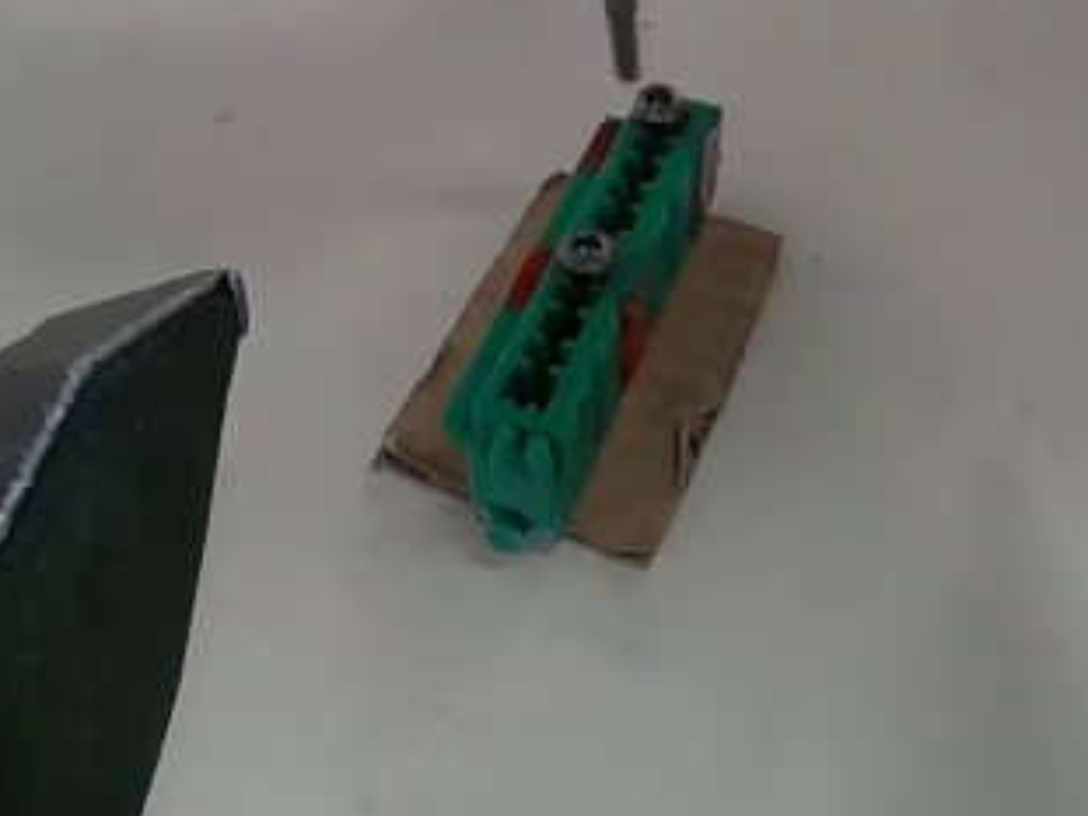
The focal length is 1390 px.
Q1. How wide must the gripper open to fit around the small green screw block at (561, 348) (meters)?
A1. Roughly 0.014 meters.

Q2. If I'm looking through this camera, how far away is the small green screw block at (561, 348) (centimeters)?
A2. Somewhere near 12.7 centimeters.

